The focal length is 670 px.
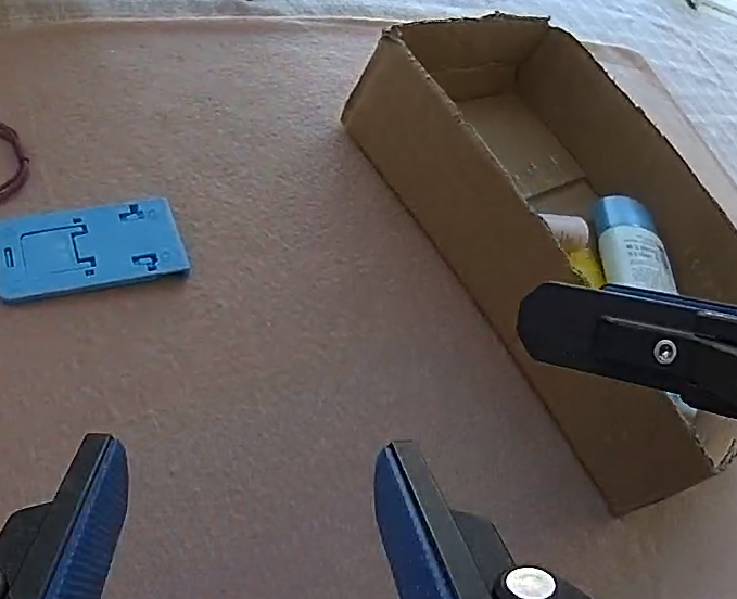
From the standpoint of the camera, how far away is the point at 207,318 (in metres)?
0.257

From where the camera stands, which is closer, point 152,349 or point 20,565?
point 20,565

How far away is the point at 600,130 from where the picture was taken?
411mm

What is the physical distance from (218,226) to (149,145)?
0.053m

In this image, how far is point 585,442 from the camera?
0.968 feet

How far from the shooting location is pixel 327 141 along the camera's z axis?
0.341 m

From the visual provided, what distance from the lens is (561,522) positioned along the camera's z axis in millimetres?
280

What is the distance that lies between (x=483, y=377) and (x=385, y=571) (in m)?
0.104

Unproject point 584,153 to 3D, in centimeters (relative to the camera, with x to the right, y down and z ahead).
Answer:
(14.6, -9.4, 42.2)

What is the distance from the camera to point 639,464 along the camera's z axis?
275 mm

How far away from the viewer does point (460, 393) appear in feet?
0.959

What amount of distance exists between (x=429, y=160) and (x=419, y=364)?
0.096 metres

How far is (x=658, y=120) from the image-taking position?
0.554 metres

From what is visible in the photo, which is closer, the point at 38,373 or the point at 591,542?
the point at 38,373

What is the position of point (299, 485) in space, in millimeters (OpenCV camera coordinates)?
(-24, 68, 237)

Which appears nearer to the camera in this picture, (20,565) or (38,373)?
(20,565)

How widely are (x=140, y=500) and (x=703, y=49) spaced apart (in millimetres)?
895

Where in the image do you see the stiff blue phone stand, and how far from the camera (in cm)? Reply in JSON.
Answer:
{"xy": [86, 249], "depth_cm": 24.1}
